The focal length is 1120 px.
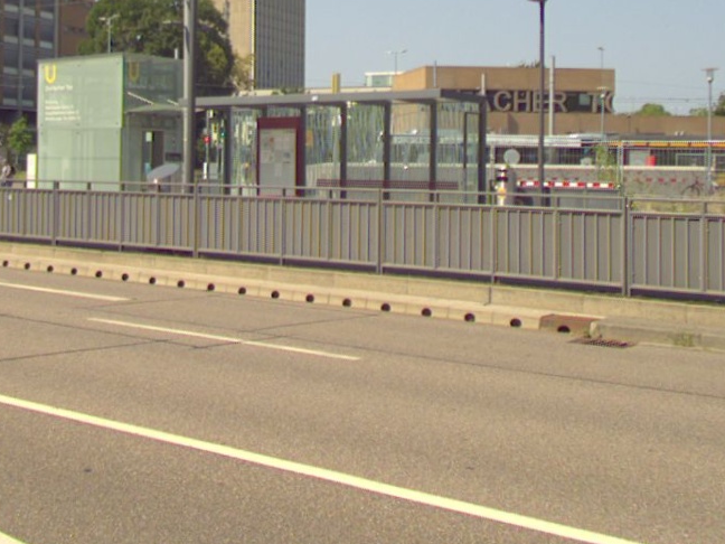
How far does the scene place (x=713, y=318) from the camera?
10651 millimetres

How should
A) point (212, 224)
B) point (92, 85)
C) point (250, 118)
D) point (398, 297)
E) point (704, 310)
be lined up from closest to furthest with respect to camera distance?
point (704, 310) < point (398, 297) < point (212, 224) < point (250, 118) < point (92, 85)

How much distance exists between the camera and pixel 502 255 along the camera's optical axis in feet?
39.2

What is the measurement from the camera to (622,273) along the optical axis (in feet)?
36.7

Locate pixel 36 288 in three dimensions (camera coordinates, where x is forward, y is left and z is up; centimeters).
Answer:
(1320, 393, -20)

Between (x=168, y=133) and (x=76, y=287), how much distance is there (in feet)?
65.0

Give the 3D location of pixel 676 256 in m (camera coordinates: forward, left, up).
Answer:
(10.96, -2.90, 0.16)

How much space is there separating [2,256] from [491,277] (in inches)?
299

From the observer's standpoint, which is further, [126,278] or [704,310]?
[126,278]

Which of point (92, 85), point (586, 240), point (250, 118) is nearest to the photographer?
point (586, 240)

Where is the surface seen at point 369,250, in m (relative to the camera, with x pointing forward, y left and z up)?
(12.85, -0.06, 0.25)

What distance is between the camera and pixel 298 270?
1339 centimetres

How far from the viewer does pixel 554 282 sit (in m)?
12.0

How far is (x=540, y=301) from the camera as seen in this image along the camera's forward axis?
38.0ft

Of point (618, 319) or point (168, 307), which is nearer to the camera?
point (618, 319)

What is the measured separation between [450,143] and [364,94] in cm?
238

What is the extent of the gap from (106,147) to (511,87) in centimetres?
4689

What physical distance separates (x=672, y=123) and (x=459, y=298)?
68.0 m

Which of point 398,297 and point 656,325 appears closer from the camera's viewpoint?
point 656,325

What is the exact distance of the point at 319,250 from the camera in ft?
43.7

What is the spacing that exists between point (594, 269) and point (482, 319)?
3.92 ft

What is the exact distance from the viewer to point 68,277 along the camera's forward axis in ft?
48.1

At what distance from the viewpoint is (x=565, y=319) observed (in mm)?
10991
